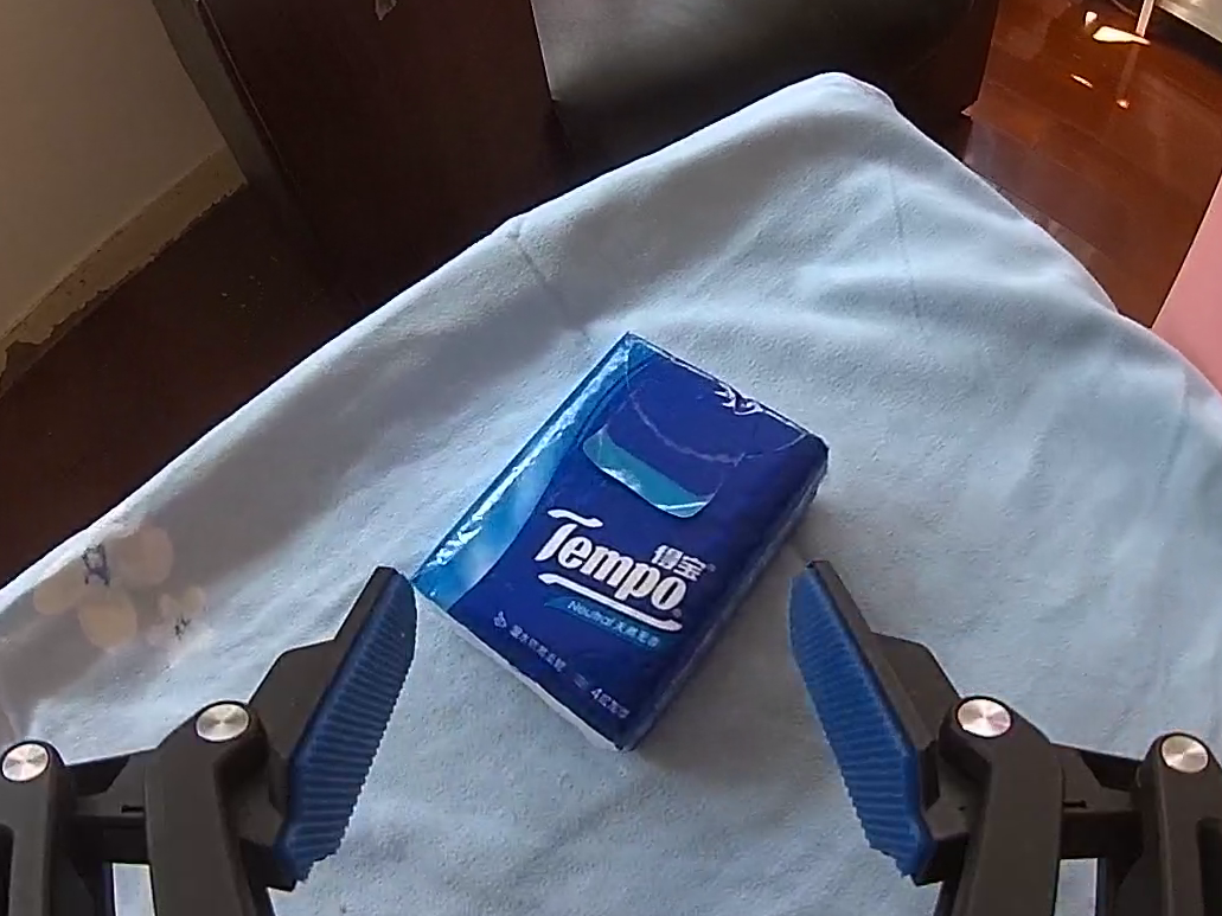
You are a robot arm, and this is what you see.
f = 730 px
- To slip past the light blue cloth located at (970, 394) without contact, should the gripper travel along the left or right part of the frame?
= left
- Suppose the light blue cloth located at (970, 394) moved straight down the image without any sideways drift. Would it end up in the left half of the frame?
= no
